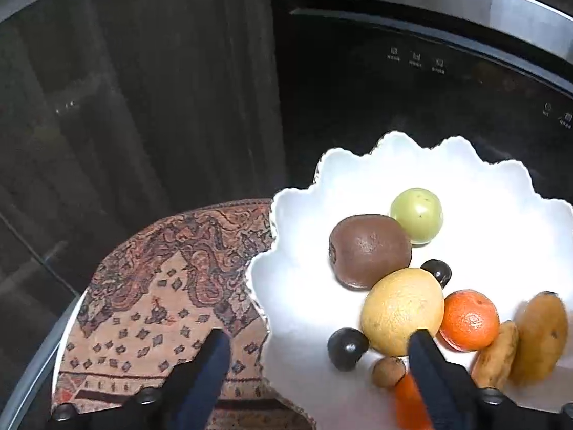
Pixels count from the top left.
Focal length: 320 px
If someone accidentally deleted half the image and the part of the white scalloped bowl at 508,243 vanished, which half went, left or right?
right
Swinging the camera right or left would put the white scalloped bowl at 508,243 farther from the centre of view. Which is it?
left
